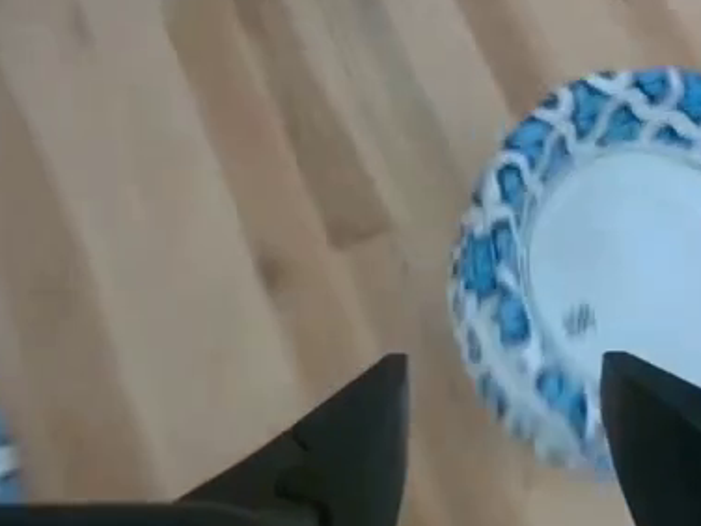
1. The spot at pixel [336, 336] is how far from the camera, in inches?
It's 13.0in away.
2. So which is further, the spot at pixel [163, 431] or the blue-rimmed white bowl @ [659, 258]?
The spot at pixel [163, 431] is further.
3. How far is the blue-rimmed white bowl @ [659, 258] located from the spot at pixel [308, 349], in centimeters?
They're about 18.3cm apart.
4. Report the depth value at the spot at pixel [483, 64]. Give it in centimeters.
Estimated at 36.3cm.
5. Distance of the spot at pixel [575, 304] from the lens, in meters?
Roughly 0.269m.
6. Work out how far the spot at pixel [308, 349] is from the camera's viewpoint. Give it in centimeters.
33.1cm from the camera.
